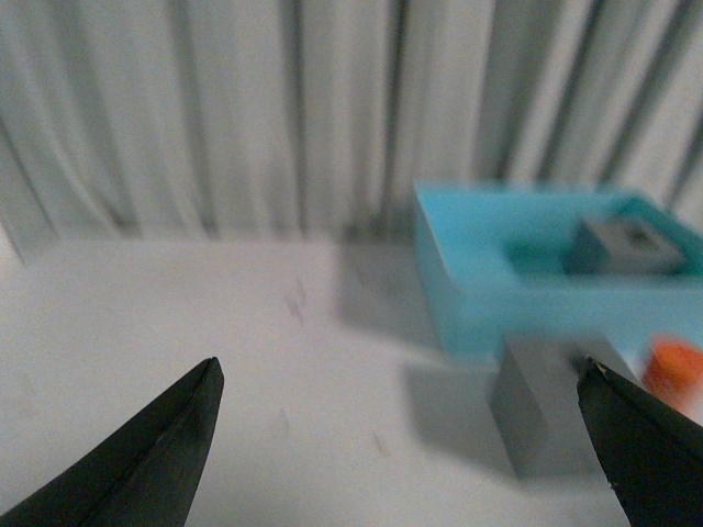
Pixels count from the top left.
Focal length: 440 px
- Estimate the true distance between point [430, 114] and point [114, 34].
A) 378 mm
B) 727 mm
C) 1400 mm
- A)
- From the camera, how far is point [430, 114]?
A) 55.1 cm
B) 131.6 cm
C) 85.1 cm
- A)
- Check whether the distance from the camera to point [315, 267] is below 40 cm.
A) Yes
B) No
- B)
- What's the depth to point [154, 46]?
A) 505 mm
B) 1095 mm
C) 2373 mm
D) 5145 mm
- A)
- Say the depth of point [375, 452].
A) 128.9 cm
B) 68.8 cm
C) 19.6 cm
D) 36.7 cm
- D)
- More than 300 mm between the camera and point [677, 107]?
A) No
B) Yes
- B)
